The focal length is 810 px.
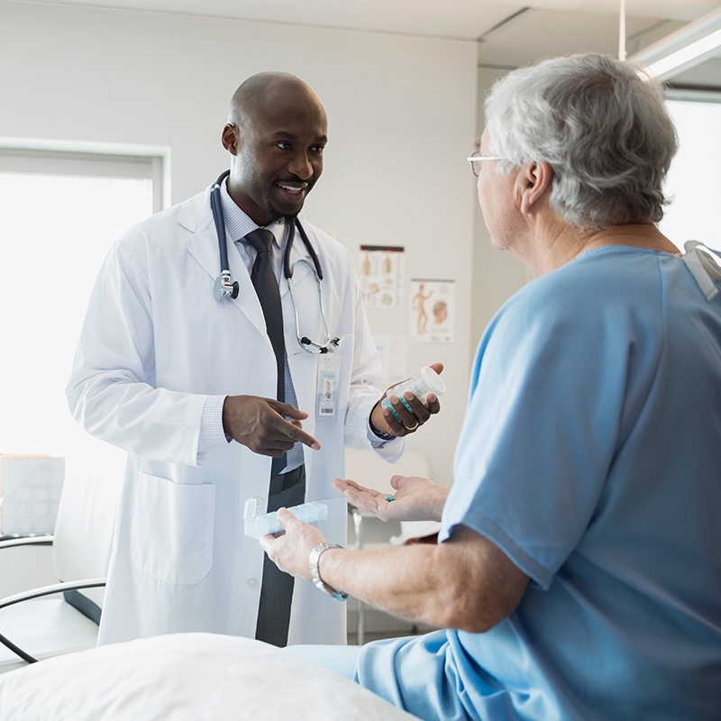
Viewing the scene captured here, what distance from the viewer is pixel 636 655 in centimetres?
90

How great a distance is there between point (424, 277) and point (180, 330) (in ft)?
7.91

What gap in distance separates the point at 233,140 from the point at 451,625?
4.87 ft

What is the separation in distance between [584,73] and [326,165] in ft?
10.1

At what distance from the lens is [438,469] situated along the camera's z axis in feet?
13.9

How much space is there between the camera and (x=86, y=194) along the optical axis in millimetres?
4074

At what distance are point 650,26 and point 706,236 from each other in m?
1.18

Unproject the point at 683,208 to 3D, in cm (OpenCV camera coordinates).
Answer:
(157, -74, 392)

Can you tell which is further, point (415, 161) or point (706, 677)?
point (415, 161)

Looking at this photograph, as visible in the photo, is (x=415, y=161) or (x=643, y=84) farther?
(x=415, y=161)

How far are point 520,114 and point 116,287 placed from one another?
1138 mm

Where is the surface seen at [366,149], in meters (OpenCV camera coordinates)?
(0.03, -1.07, 4.08)

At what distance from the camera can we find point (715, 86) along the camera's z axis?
3.64m

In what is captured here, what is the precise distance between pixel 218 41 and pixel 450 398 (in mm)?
2091

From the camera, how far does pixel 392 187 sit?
13.5 feet

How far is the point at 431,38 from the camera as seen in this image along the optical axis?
13.5ft

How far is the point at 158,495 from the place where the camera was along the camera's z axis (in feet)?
6.18

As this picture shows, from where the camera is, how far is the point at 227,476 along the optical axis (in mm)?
1899

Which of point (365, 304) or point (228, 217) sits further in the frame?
point (365, 304)

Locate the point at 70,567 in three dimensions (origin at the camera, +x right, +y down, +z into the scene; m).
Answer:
(-0.98, 0.70, 2.73)

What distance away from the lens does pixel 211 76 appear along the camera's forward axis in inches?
152

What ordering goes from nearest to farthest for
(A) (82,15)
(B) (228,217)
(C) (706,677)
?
(C) (706,677)
(B) (228,217)
(A) (82,15)

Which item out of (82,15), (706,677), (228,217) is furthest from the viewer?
(82,15)
